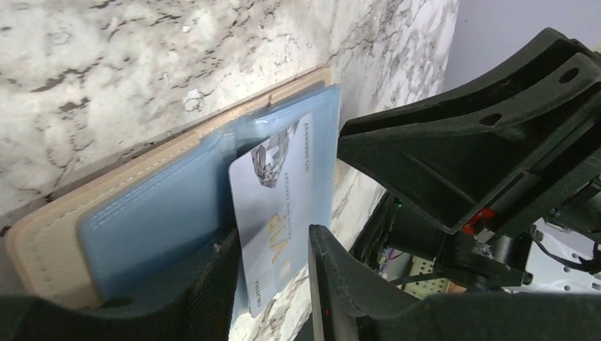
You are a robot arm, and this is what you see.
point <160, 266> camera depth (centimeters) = 11.0
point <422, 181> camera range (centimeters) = 20.1
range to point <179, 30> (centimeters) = 10.5
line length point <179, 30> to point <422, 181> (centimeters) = 14.7
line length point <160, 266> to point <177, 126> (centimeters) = 4.4
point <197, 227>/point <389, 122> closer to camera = point <197, 227>
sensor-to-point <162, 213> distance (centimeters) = 10.6
